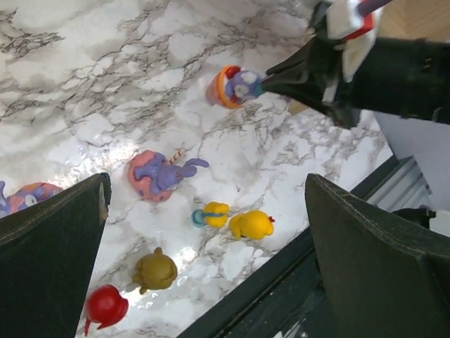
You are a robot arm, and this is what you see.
**I need to center on the purple long-eared bunny figurine seen at <32, 194>. Shift left or right? Use a full sentence.**
To grasp the purple long-eared bunny figurine seen at <32, 194>, the jaws have to slide left.

**How far in the gripper's pointing direction does the purple long-eared bunny figurine seen at <32, 194> lie beyond the fingertips? Use a full sentence.**
Along where the gripper points, the separation between its tips and the purple long-eared bunny figurine seen at <32, 194> is 9 cm.

